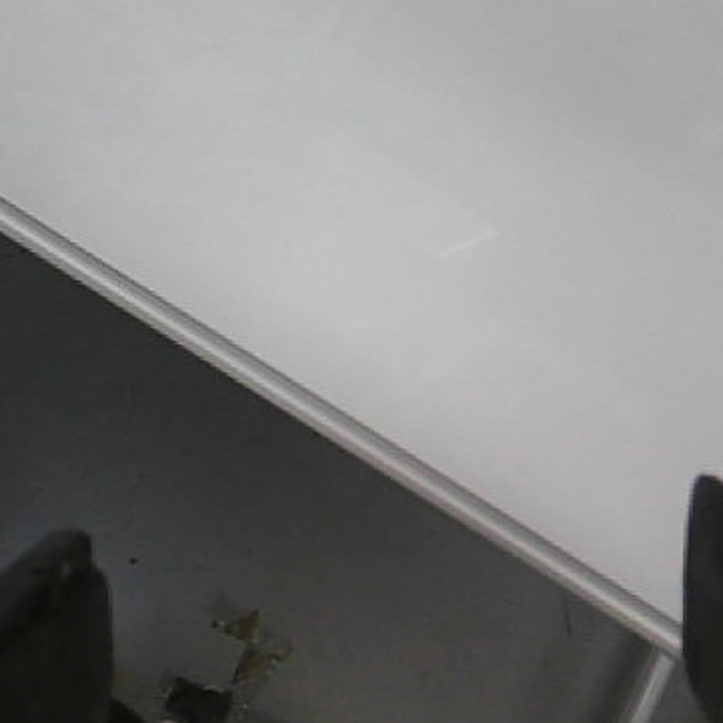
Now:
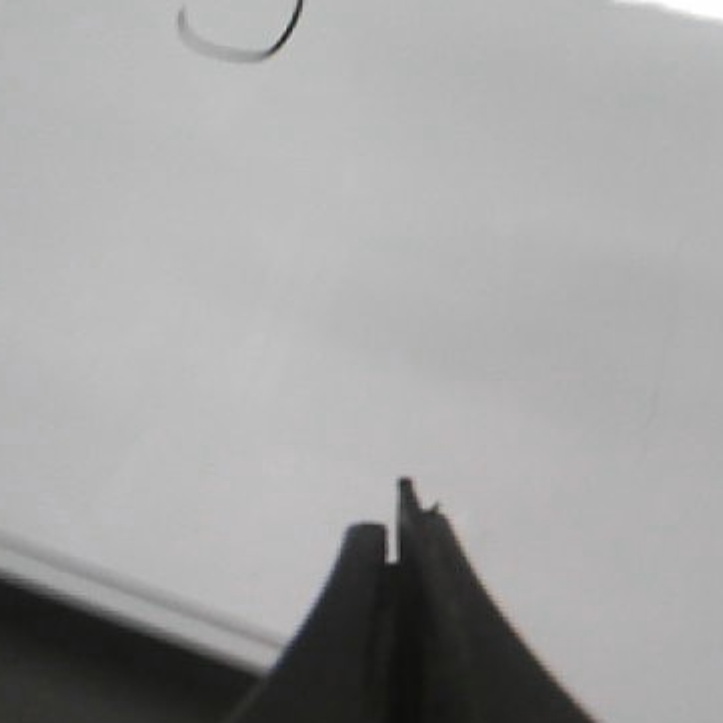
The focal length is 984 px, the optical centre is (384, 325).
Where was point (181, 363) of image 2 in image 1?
[267, 131]
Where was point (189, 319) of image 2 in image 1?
[285, 88]
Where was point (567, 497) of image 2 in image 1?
[636, 378]
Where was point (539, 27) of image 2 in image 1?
out of view
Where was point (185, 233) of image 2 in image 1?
out of view
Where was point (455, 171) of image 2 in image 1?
[637, 14]
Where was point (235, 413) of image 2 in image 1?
[314, 199]
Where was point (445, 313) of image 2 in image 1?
[571, 166]
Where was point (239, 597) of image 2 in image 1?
[278, 366]
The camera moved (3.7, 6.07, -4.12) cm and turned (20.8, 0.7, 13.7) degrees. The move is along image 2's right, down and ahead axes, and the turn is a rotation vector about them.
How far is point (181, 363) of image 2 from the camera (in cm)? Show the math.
In image 1: (267, 131)
Lens distortion: small
With the camera's turn undone = (267, 131) rotated by (-20.8, -0.7, -13.7) degrees = (255, 524)
Disparity in y = 524 - 363 = 161 px
Pixels from centre = 524 - 325 = 199 px
Depth = (focal length * move down - pixels from centre * move ahead) / disparity = (984 * 6.07 - 199 * (-4.12)) / 161 = (5972.88 - (-819.88)) / 161 = 6792.76 / 161 = 42.2 cm
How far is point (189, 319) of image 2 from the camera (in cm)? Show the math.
In image 1: (285, 88)
Lens distortion: small
With the camera's turn undone = (285, 88) rotated by (-20.8, -0.7, -13.7) degrees = (264, 478)
Disparity in y = 478 - 319 = 159 px
Pixels from centre = 478 - 325 = 153 px
Depth = (focal length * move down - pixels from centre * move ahead) / disparity = (984 * 6.07 - 153 * (-4.12)) / 159 = (5972.88 - (-630.36)) / 159 = 6603.24 / 159 = 41.5 cm
